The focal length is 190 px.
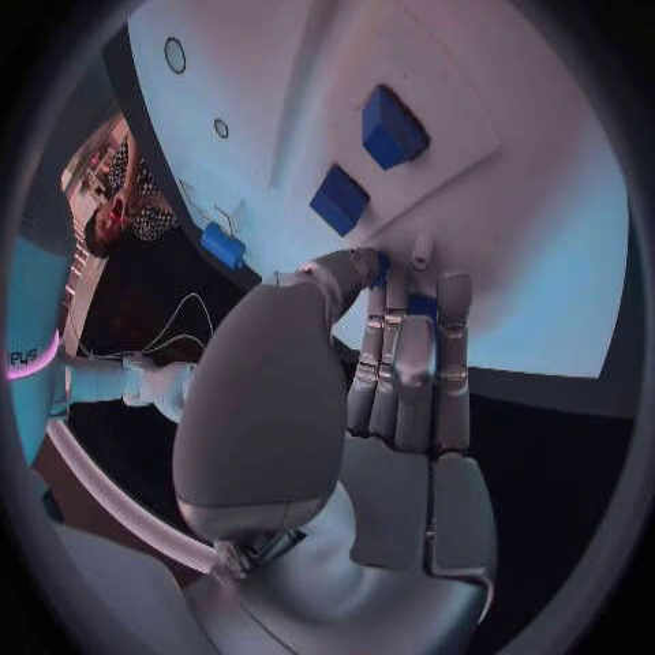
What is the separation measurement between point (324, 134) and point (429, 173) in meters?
0.047

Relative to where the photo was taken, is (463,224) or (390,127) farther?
(463,224)

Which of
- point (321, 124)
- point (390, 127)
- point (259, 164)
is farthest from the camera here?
point (259, 164)

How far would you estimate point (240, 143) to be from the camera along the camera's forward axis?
0.082 meters

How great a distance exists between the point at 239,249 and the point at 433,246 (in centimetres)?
23.6

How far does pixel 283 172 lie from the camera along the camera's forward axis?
0.099m

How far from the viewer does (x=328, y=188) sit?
71 mm

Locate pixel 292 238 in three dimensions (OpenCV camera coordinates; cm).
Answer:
(-3.3, -6.4, 15.6)

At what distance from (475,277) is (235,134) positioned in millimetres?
153

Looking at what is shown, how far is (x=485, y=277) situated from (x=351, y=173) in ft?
0.275

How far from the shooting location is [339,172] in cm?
7.3

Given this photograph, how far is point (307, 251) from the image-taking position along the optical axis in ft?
0.527

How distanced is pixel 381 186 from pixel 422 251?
31mm

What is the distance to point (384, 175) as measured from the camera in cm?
6.6

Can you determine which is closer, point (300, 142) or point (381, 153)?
point (381, 153)

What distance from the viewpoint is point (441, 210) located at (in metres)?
0.069

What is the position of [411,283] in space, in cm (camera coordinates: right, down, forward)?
(5.7, -2.5, 12.3)

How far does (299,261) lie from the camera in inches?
7.26

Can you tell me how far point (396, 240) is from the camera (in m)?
0.099

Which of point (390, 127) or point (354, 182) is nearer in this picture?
point (390, 127)

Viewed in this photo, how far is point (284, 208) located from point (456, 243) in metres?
0.117

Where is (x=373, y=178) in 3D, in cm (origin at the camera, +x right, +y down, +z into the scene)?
(1.9, -5.2, 7.0)

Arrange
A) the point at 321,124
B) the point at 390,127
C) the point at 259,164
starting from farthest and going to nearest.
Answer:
1. the point at 259,164
2. the point at 321,124
3. the point at 390,127
